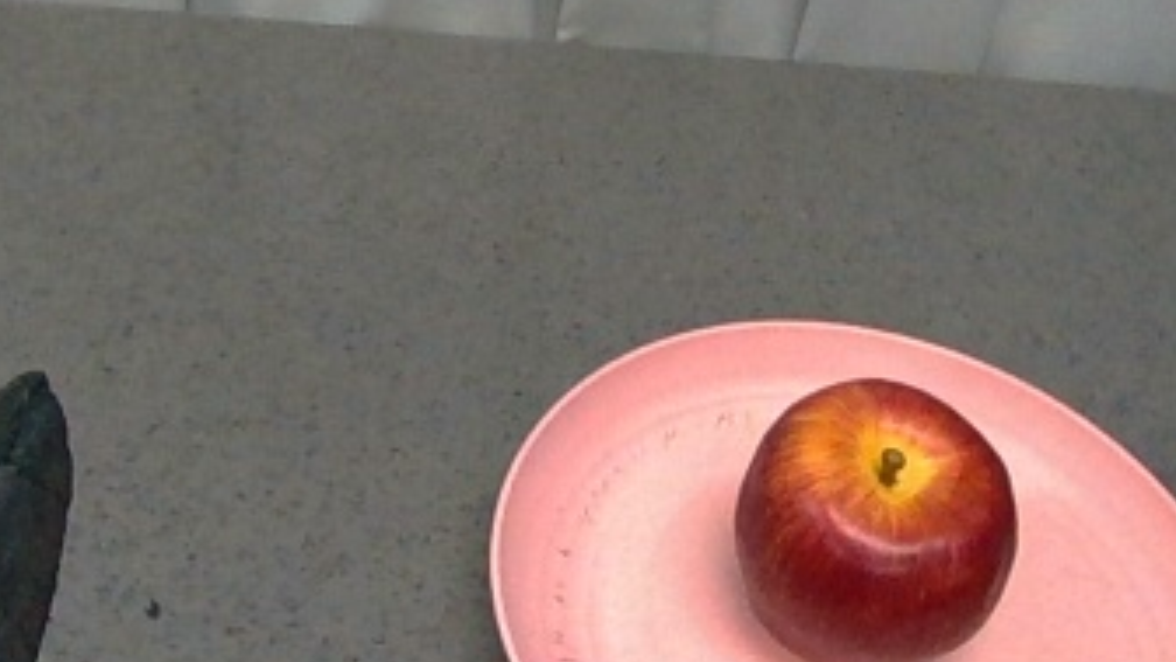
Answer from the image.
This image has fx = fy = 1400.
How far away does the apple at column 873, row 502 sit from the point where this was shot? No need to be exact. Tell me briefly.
The camera is separated from the apple at column 873, row 502 by 15 in.
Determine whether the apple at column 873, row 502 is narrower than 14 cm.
Yes
